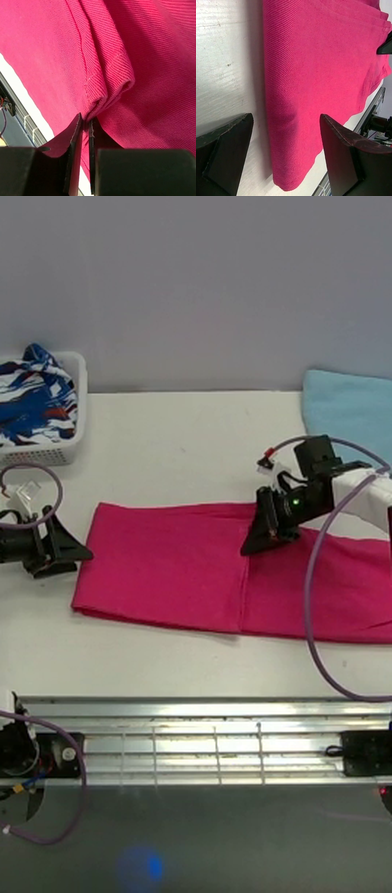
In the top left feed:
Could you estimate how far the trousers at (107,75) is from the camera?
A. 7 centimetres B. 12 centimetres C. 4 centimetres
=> B
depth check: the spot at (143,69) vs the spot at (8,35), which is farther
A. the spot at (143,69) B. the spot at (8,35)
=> B
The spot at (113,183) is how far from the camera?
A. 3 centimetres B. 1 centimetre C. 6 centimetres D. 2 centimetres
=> A
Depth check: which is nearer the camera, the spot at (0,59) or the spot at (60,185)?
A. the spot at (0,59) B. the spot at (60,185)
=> B
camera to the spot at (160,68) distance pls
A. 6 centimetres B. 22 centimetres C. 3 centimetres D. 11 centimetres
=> D
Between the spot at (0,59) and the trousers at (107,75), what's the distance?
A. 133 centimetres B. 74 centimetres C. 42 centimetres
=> C
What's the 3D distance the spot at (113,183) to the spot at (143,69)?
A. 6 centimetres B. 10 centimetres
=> B
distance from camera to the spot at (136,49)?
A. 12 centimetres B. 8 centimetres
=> A
